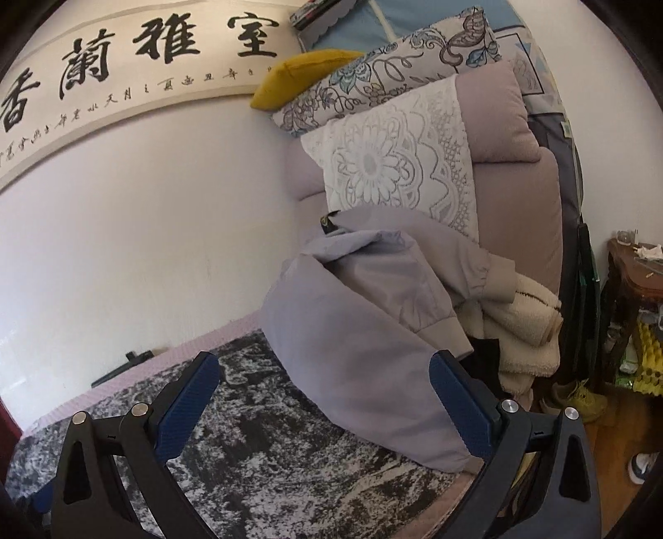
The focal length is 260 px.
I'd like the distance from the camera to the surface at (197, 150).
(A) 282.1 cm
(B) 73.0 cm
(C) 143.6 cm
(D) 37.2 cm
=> B
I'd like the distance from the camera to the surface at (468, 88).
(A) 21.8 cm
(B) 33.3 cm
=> B
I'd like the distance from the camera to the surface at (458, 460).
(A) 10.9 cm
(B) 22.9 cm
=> B
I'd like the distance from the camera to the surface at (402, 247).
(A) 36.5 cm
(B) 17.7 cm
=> A
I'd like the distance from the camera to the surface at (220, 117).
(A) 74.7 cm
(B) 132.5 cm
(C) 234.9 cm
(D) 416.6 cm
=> A
